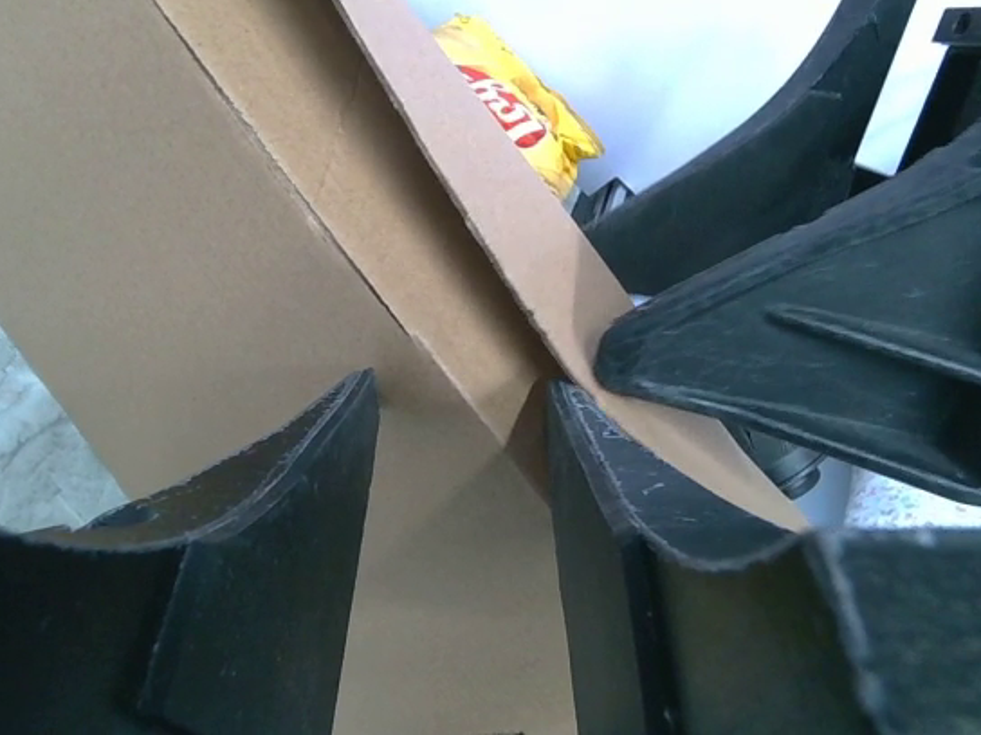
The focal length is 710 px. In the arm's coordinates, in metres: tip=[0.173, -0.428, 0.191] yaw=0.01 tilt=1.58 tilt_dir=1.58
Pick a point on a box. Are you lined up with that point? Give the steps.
Box: at (215, 181)
Going straight down, the gripper lands at: (460, 390)
Offset right in the picture ≈ -0.060 m
Offset up in the picture ≈ 0.024 m
Picture right, in the arm's axes = (cos(yaw), sin(yaw)) = (cos(0.01), sin(0.01)) = (1.000, 0.010)
Picture up, in the arm's axes = (-sin(yaw), cos(yaw)) = (-0.010, 1.000)
Move = offset right × picture right + offset up × picture up = -0.060 × (1.000, 0.010) + 0.024 × (-0.010, 1.000) = (-0.060, 0.023) m
Target = tip + move = (0.173, -0.428) + (-0.060, 0.023) = (0.113, -0.405) m
Length of the move = √((-0.060)² + 0.023²) = 0.064 m
Lined up (within 0.02 m)? 0.064 ≥ 0.02, so no
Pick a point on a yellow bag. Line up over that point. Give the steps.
Yellow bag: at (529, 108)
Going straight down, the gripper lands at: (460, 390)
Offset right in the picture ≈ 0.123 m
Offset up in the picture ≈ 0.335 m
Picture right, in the arm's axes = (cos(yaw), sin(yaw)) = (cos(0.01), sin(0.01)) = (1.000, 0.010)
Picture up, in the arm's axes = (-sin(yaw), cos(yaw)) = (-0.010, 1.000)
Move = offset right × picture right + offset up × picture up = 0.123 × (1.000, 0.010) + 0.335 × (-0.010, 1.000) = (0.120, 0.336) m
Target = tip + move = (0.173, -0.428) + (0.120, 0.336) = (0.293, -0.092) m
Length of the move = √(0.120² + 0.336²) = 0.357 m
Lined up before moving (within 0.02 m)? 0.357 ≥ 0.02, so no
